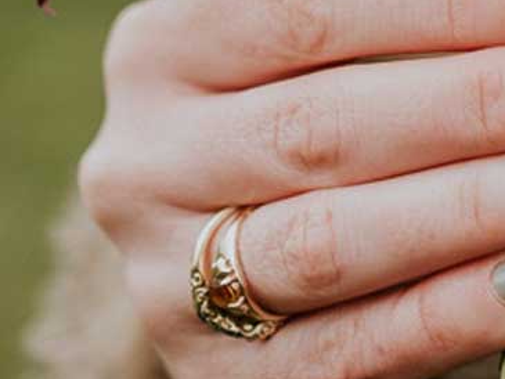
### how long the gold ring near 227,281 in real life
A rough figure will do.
0.02 m.

